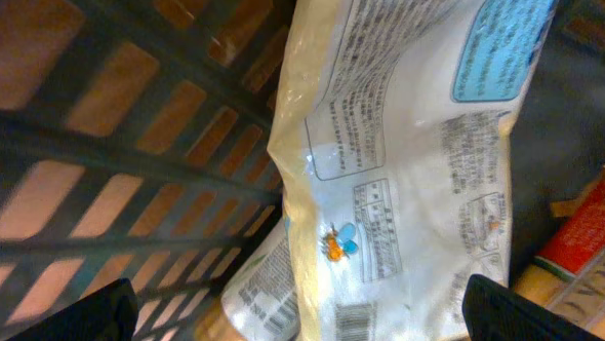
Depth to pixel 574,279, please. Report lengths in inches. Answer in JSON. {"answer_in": 6.7}
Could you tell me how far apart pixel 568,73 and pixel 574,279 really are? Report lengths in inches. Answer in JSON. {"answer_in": 5.0}
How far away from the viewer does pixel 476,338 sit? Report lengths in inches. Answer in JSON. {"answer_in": 3.3}
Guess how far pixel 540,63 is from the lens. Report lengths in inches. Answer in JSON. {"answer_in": 8.3}
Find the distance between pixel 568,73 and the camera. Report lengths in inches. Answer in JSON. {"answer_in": 8.2}
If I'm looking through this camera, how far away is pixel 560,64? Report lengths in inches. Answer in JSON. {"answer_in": 8.3}
